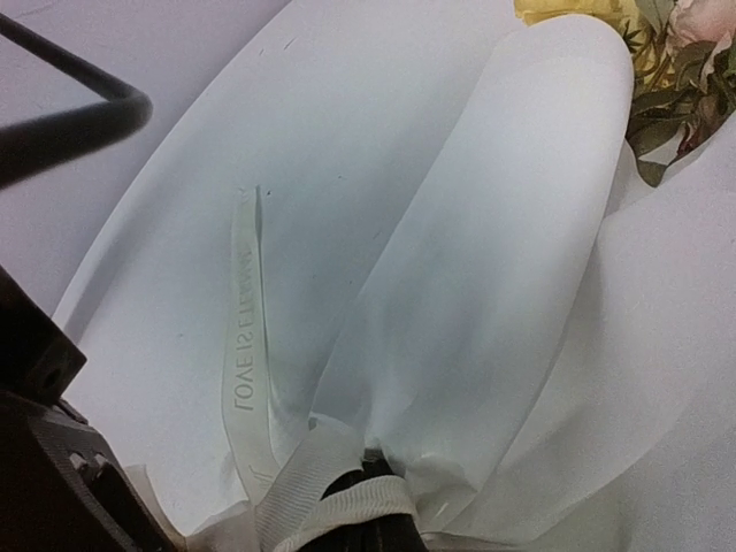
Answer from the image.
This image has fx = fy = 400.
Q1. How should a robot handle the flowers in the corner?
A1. Avoid squeezing the petals and leaves, and move the bouquet gently by its wrapping or stems.

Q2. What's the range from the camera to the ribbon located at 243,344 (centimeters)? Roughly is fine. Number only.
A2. 22

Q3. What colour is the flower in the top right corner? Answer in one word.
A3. Pink

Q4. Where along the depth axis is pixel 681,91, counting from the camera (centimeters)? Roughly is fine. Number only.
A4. 13

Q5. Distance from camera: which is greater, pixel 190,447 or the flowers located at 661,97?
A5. pixel 190,447

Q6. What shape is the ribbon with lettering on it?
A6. It is a long, narrow, flat strip.

